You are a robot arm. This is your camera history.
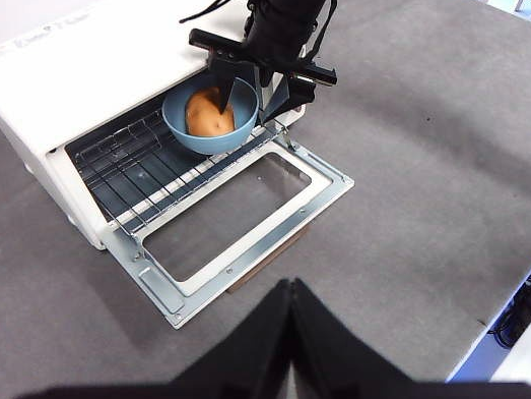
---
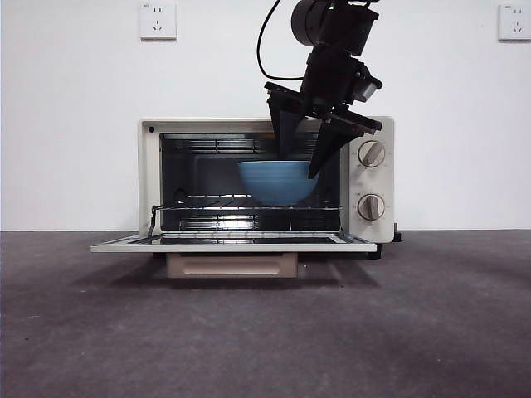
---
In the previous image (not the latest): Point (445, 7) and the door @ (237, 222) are 65 centimetres apart.
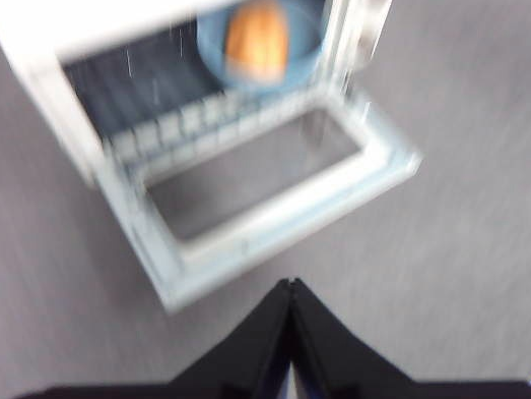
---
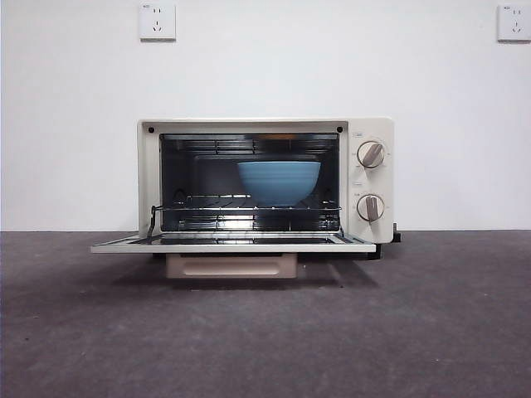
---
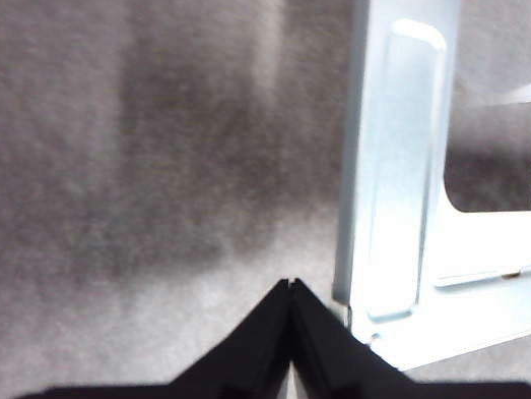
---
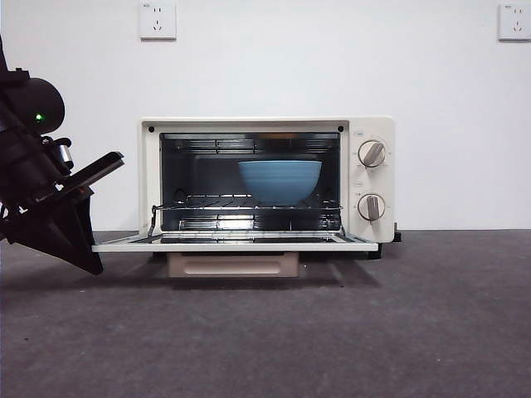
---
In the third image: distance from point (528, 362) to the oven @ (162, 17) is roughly 45 centimetres
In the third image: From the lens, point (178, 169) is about 52 centimetres away.
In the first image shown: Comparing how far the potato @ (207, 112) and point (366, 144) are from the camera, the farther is point (366, 144).
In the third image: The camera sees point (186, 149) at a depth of 50 centimetres.
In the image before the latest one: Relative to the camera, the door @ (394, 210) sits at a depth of 11 centimetres.
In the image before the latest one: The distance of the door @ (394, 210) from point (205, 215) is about 6 centimetres.
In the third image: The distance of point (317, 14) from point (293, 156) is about 15 centimetres.
